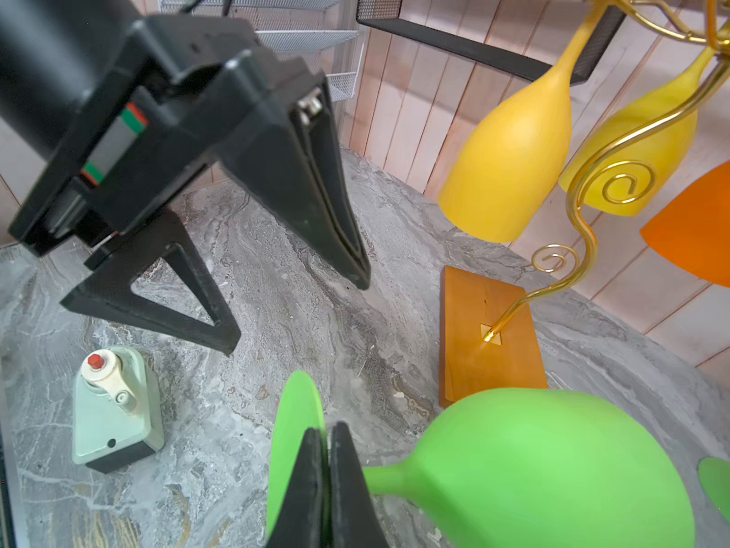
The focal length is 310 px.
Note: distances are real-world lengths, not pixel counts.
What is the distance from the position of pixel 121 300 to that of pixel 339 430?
0.103 m

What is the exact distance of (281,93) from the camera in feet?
0.273

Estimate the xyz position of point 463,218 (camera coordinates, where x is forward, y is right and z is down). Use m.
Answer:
(0.284, 0.084, -0.046)

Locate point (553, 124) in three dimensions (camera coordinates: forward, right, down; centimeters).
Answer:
(24.1, 13.2, -10.0)

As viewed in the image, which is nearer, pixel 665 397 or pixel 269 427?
pixel 269 427

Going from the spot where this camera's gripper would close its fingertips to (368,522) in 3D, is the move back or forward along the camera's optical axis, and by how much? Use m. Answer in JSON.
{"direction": "back", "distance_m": 0.031}

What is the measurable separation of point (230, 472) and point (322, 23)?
704mm

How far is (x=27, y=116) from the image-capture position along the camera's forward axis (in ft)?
0.271

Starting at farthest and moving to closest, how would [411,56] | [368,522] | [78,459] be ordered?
[411,56] > [78,459] > [368,522]

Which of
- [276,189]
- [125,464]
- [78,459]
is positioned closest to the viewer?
[276,189]

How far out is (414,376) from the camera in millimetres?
386

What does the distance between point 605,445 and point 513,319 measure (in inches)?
13.49

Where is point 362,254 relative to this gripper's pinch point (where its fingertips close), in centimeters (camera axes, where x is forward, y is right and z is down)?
(3.7, 1.1, -5.8)

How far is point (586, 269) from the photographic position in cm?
33.9

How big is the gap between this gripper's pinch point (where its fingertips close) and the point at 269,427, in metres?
0.249

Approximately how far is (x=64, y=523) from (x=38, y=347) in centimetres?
18.4

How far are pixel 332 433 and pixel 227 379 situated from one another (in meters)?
0.287

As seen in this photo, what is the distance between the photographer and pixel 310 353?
0.373 m

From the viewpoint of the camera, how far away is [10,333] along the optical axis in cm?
29.6

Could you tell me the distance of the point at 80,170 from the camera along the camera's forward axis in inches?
3.27

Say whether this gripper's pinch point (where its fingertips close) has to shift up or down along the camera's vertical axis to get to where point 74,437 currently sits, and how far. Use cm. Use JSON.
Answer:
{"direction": "down", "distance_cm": 7.2}

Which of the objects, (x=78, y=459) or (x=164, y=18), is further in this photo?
(x=78, y=459)

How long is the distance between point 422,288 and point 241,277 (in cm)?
27.6

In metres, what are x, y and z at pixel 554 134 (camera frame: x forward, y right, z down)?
(0.244, 0.134, -0.094)

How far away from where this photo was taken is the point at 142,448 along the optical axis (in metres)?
0.238

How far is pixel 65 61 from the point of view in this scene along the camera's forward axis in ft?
0.256

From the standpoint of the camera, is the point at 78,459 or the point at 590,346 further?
the point at 590,346
